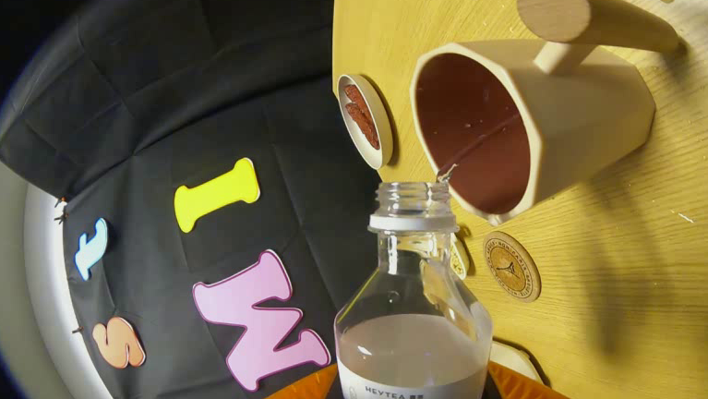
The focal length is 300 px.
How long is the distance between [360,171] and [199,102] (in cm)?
64.5

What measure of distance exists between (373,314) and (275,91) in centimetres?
105.2

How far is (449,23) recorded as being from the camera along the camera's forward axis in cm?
25.1

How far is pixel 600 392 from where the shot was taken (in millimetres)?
178

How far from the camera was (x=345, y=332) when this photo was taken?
100 mm

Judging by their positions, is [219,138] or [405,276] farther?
[219,138]

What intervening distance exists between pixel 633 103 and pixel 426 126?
10.4 centimetres

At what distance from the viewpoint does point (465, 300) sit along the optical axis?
9.7 centimetres

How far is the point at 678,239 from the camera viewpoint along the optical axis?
3.89 inches

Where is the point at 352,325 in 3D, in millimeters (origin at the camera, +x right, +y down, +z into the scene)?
(-2, 51, 100)

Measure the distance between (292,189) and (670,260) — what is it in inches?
31.54

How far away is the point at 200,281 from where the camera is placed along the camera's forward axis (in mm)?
733

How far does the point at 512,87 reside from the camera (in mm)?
74

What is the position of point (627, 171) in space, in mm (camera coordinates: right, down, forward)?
(163, -29, 130)

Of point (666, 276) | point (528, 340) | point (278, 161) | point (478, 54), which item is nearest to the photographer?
point (478, 54)

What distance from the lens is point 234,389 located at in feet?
1.991

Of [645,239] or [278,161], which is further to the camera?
[278,161]

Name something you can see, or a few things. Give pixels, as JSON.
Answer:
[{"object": "cup", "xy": [529, 124]}]
